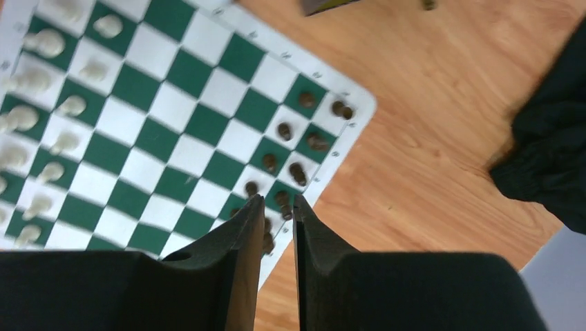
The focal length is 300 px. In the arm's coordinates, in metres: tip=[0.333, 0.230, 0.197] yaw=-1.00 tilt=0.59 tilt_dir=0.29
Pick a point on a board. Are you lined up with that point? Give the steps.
Board: pixel (192, 99)
Going straight down, the gripper lands at: (255, 134)
Gap right in the image: about -0.061 m
Gap up in the image: about 0.038 m
Image right, in the arm's axes = (cos(yaw), sin(yaw)) = (cos(-1.00), sin(-1.00)) = (0.540, -0.841)
Image up, in the arm's axes = (-sin(yaw), cos(yaw)) = (0.841, 0.540)
Move = gap right * image right + gap up * image up = -0.061 * (0.540, -0.841) + 0.038 * (0.841, 0.540) = (-0.001, 0.072) m
Target = tip + move = (0.333, 0.230) + (-0.001, 0.072) = (0.332, 0.302) m
Length of the move = sqrt((-0.001)^2 + 0.072^2) = 0.072 m
Lined up (within 0.02 m)? 0.072 >= 0.02, so no
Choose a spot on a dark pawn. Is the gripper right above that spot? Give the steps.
Dark pawn: pixel (281, 196)
Going straight down, the gripper lands at: (255, 134)
Gap right in the image: about 0.026 m
Gap up in the image: about -0.072 m
Image right, in the arm's axes = (cos(yaw), sin(yaw)) = (cos(-1.00), sin(-1.00)) = (0.540, -0.841)
Image up, in the arm's axes = (-sin(yaw), cos(yaw)) = (0.841, 0.540)
Move = gap right * image right + gap up * image up = 0.026 * (0.540, -0.841) + (-0.072) * (0.841, 0.540) = (-0.047, -0.061) m
Target = tip + move = (0.333, 0.230) + (-0.047, -0.061) = (0.286, 0.169) m
Length of the move = sqrt((-0.047)^2 + (-0.061)^2) = 0.077 m
Lined up (within 0.02 m)? 0.077 >= 0.02, so no
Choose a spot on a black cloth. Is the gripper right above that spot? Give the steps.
Black cloth: pixel (540, 175)
Going straight down, the gripper lands at: (255, 134)
Gap right in the image: about 0.317 m
Gap up in the image: about -0.049 m
Image right, in the arm's axes = (cos(yaw), sin(yaw)) = (cos(-1.00), sin(-1.00)) = (0.540, -0.841)
Image up, in the arm's axes = (-sin(yaw), cos(yaw)) = (0.841, 0.540)
Move = gap right * image right + gap up * image up = 0.317 * (0.540, -0.841) + (-0.049) * (0.841, 0.540) = (0.130, -0.293) m
Target = tip + move = (0.333, 0.230) + (0.130, -0.293) = (0.463, -0.063) m
Length of the move = sqrt(0.130^2 + (-0.293)^2) = 0.321 m
Lined up (within 0.02 m)? 0.321 >= 0.02, so no
